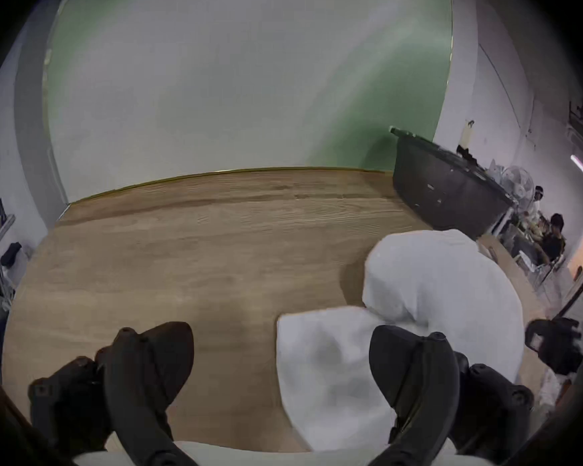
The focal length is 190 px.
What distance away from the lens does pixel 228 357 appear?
0.13 metres

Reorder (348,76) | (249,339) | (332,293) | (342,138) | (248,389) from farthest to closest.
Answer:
(342,138) > (348,76) > (332,293) > (249,339) > (248,389)

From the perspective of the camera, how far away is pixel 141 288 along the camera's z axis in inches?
6.21

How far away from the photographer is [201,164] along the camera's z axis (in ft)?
1.17

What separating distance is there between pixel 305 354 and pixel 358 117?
50.5 centimetres

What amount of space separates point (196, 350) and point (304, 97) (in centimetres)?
45.9

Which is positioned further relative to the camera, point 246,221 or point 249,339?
point 246,221

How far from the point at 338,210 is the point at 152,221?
30.8 cm

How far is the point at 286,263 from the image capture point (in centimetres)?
21.9

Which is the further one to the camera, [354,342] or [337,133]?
[337,133]

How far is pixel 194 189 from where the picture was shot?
1.063 ft

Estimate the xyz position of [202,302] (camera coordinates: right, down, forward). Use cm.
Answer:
(-8.6, 6.9, 16.5)

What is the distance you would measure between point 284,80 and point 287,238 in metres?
0.32

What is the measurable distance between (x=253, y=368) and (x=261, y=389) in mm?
19

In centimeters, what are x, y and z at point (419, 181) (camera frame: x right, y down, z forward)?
(26.5, -10.7, 32.9)

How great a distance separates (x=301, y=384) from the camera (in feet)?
0.39

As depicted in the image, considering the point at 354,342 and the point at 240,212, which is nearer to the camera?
the point at 354,342

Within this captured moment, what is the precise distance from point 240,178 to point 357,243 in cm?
26.4

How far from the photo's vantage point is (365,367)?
131 mm

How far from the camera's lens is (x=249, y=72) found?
0.27 m

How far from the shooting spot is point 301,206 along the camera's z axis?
1.048 feet

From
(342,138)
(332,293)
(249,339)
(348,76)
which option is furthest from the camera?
(342,138)

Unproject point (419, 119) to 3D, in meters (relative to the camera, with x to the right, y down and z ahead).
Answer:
(0.427, -0.376, 0.464)
